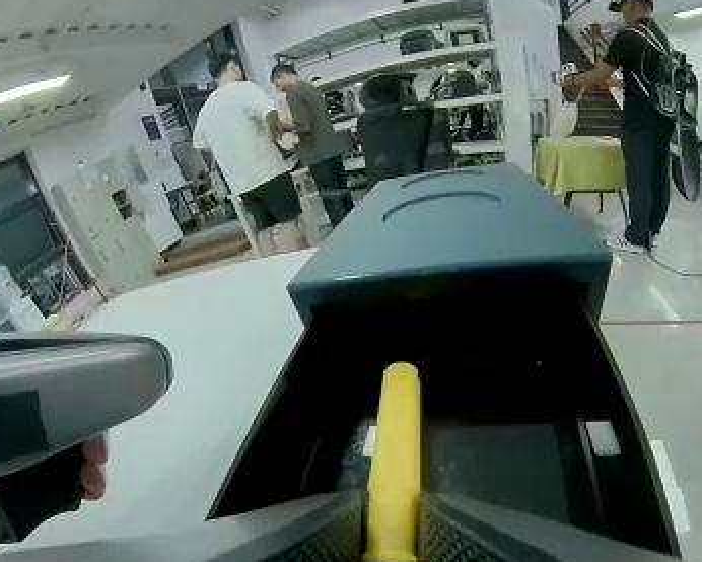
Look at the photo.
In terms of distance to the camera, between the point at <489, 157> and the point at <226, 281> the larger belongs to the point at <489, 157>.
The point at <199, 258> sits 3.98 m from the camera.
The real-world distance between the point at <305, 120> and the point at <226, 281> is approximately 2.07 m.
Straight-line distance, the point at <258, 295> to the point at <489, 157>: 3.53 m.
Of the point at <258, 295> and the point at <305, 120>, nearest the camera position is the point at <258, 295>.
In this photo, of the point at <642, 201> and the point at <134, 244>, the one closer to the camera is the point at <642, 201>.
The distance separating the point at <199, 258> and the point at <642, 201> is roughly 4.57 m.
